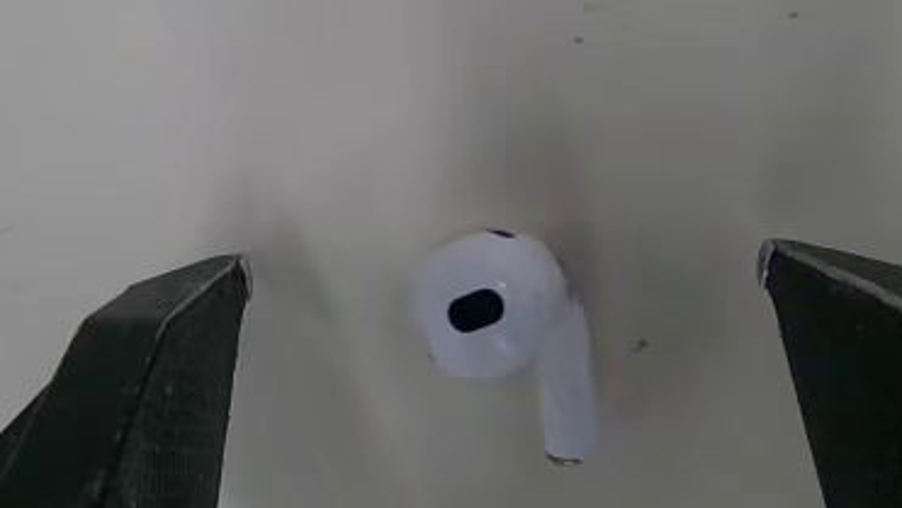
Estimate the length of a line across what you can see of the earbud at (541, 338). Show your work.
True size: about 1.5 cm
Opposite edges: (462, 378), (584, 317)
Size in the image = sqrt((584 - 462)^2 + (378 - 317)^2) = 136 px
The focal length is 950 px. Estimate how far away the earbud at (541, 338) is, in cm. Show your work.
Distance from the camera = focal length * true size / size in the image = 950 * 1.5 / 136 = 10.5 cm
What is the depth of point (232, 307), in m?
0.10
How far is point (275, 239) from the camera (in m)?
0.10
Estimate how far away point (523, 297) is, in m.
0.10
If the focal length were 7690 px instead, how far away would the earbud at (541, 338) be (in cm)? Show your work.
Distance from the camera = focal length * true size / size in the image = 7690 * 1.5 / 136 = 84.8 cm
